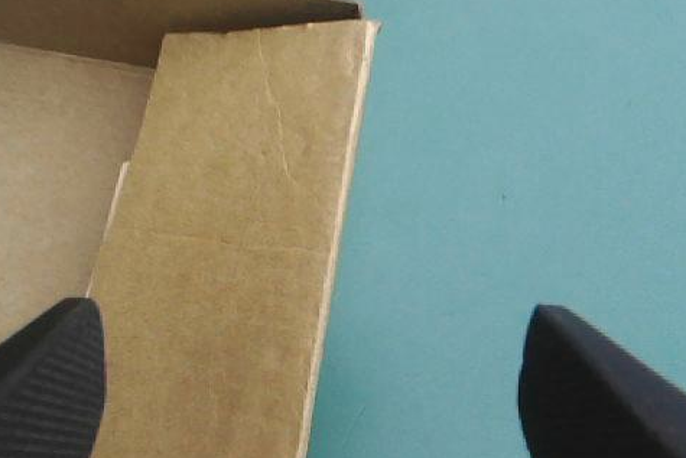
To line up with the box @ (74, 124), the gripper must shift left.
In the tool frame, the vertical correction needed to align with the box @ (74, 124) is 35 mm down.
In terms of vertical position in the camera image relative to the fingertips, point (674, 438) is further down.
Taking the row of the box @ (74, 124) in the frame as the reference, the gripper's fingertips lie below it.
